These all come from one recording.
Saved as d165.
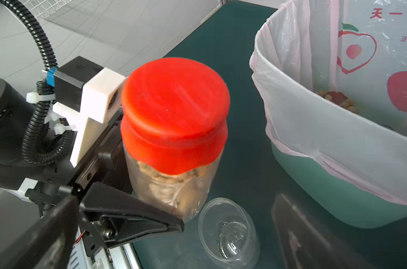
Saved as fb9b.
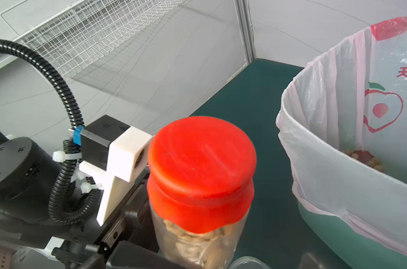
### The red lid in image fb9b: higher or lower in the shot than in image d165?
Lower

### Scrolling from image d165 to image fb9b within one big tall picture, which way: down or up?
Up

